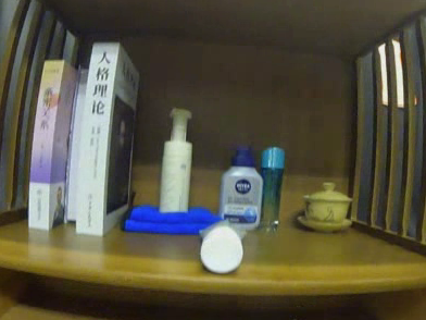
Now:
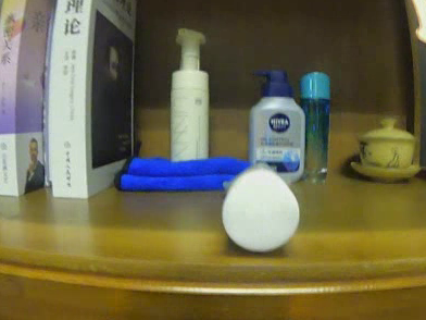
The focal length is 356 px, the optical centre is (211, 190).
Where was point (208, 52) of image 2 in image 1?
[193, 123]
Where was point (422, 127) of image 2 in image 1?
[359, 187]
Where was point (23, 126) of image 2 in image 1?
[54, 178]
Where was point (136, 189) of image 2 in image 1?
[135, 231]
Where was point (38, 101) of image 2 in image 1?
[64, 158]
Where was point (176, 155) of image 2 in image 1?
[164, 206]
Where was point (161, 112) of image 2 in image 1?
[153, 170]
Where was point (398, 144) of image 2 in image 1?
[333, 204]
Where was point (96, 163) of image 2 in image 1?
[108, 211]
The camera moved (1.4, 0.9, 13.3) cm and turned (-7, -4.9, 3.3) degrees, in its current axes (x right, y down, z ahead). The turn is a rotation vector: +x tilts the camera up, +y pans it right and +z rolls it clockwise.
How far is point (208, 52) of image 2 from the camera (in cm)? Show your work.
Match in image 1: (193, 123)
Lens distortion: too large to triangulate
Depth ≈ 47.9 cm
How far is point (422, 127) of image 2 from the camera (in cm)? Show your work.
Match in image 1: (359, 187)
Lens distortion: too large to triangulate
Depth ≈ 45.4 cm
